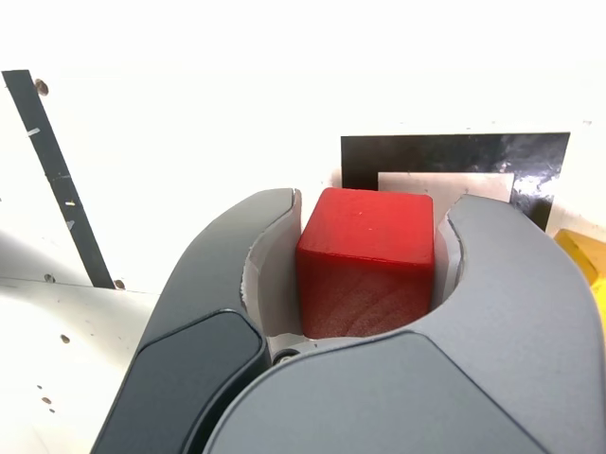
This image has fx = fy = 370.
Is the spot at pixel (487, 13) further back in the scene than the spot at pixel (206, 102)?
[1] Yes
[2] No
[2] No
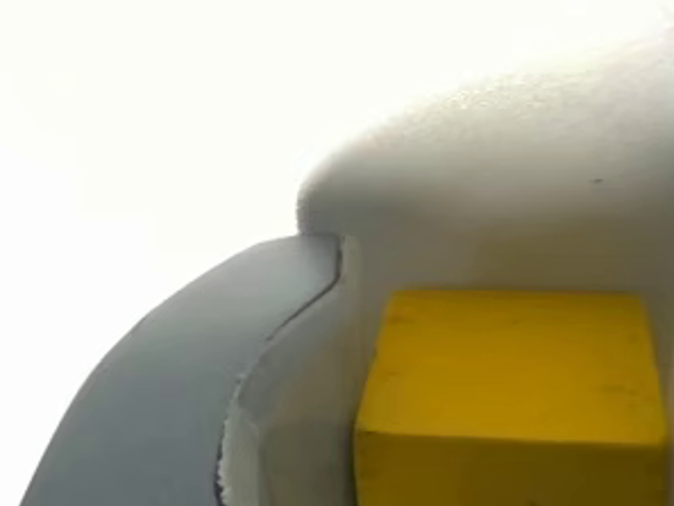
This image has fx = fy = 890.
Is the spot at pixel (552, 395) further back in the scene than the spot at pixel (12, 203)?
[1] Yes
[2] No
[2] No
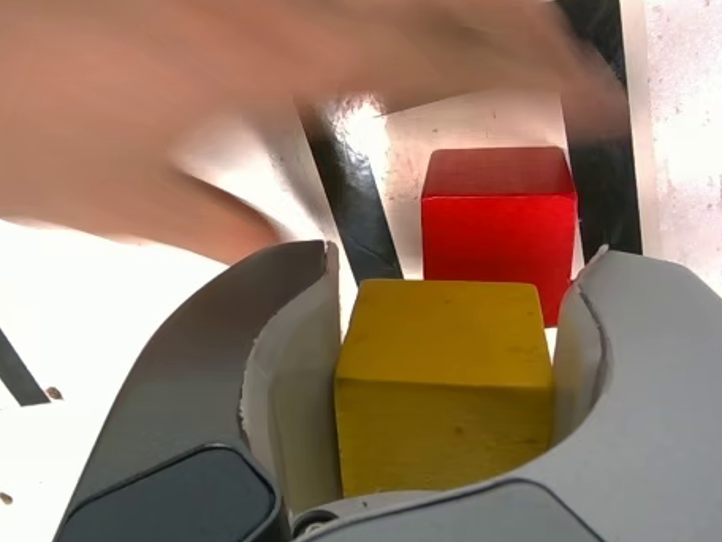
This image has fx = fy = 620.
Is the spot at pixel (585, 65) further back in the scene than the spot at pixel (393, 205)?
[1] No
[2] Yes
[1] No
